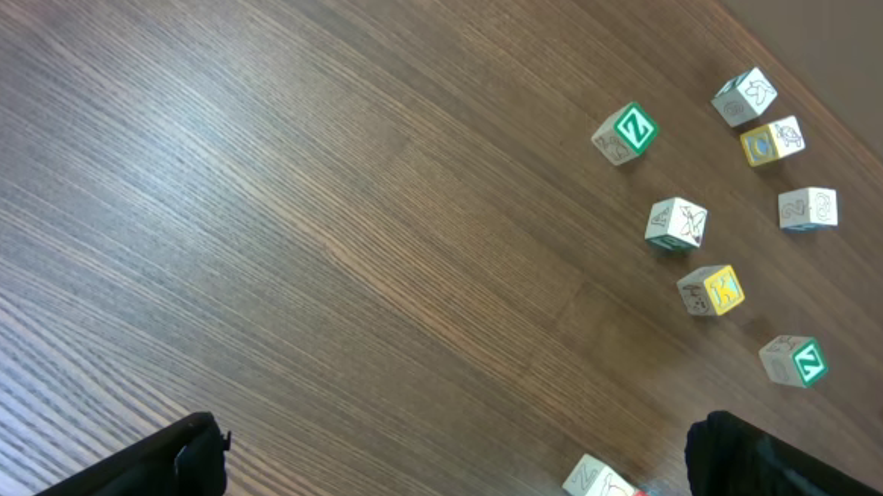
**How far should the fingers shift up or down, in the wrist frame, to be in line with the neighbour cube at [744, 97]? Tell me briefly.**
Roughly 21 millimetres up.

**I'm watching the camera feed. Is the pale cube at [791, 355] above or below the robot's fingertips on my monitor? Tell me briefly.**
The pale cube at [791, 355] appears above the robot's fingertips in the image.

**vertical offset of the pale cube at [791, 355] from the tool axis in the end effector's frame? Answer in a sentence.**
You'd move 160 millimetres down.

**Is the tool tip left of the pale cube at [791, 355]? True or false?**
True

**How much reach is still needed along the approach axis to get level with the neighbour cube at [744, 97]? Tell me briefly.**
341 millimetres.

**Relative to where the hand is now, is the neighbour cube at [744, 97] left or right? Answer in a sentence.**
That's right.

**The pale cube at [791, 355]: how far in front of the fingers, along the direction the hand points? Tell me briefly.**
Approx. 243 millimetres.

